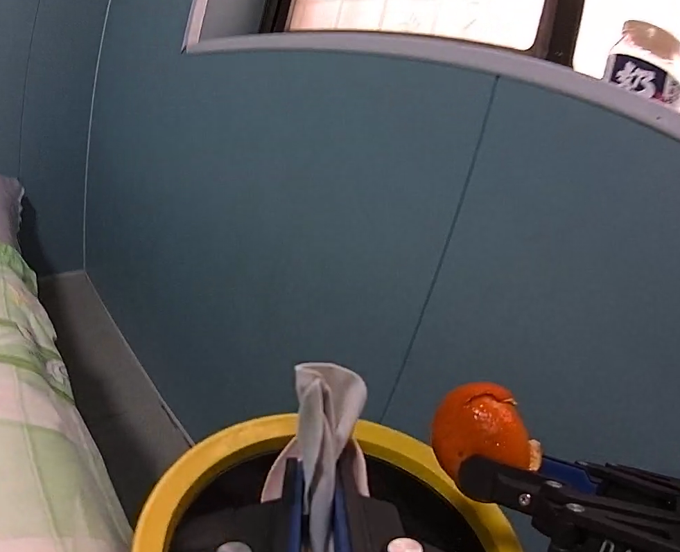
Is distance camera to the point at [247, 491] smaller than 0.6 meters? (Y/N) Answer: Y
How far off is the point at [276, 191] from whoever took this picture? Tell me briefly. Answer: Looks like 0.591 meters.
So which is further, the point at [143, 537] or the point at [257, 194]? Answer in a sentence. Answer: The point at [257, 194] is farther.
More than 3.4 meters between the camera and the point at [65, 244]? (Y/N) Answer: N
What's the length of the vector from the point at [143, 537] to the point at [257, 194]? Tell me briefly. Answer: About 0.508 meters.
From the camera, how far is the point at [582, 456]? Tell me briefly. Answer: 0.310 meters or so.
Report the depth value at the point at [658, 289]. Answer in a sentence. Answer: It's about 0.265 meters away.
